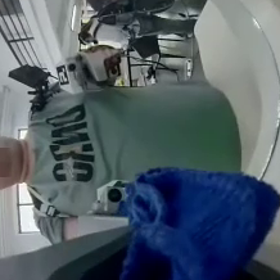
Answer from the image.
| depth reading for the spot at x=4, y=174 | 55.3 cm. |
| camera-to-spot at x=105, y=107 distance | 56.8 cm. |
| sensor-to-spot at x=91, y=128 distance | 55.4 cm. |
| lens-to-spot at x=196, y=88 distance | 61.8 cm. |
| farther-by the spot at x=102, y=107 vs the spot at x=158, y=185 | 46.8 cm. |
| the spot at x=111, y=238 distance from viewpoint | 9.4 cm. |
